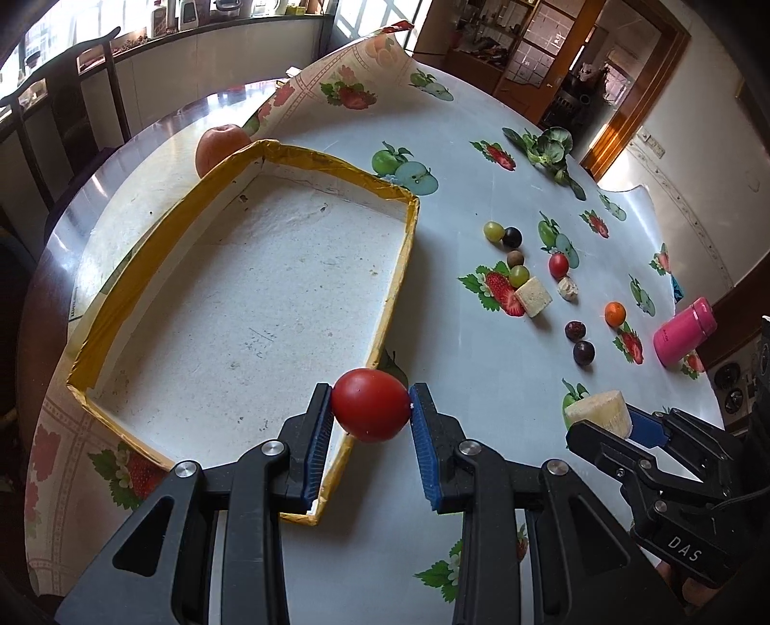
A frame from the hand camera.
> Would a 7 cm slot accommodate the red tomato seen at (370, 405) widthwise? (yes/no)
Yes
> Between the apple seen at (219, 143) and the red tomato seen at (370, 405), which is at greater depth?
That's the apple.
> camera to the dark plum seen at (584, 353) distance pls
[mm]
The dark plum seen at (584, 353) sits about 263 mm away.
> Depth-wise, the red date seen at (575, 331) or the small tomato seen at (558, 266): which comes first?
The red date.
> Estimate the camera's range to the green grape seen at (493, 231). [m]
Depth: 0.326 m.
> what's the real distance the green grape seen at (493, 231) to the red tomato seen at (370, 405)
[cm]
I'd say 29.6 cm.
